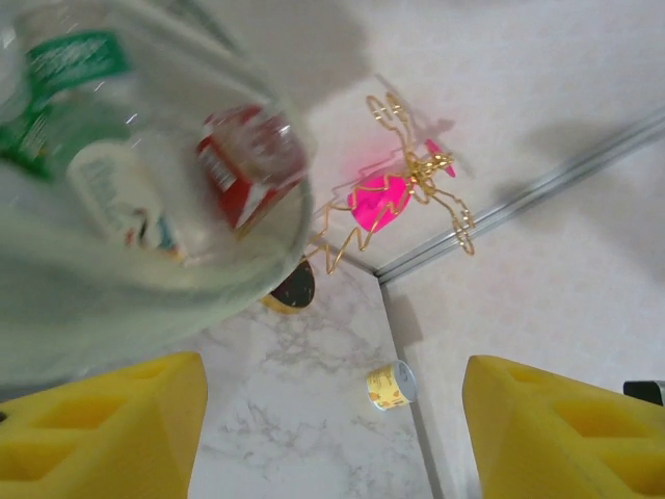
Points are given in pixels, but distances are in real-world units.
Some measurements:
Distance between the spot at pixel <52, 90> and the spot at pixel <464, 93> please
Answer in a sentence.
The segment joining the spot at pixel <52, 90> and the spot at pixel <464, 93> has a length of 572 millimeters.

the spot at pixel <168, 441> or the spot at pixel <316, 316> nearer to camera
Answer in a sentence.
Weighing the spot at pixel <168, 441> against the spot at pixel <316, 316> for camera distance, the nearer is the spot at pixel <168, 441>.

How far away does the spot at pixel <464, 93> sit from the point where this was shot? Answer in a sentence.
In this image, the depth of the spot at pixel <464, 93> is roughly 613 millimeters.

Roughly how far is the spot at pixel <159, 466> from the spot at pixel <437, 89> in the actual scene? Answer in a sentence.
As the crow flies, the spot at pixel <159, 466> to the spot at pixel <437, 89> is 625 millimeters.

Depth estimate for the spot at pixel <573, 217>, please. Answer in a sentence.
In camera coordinates, the spot at pixel <573, 217> has a depth of 793 millimeters.

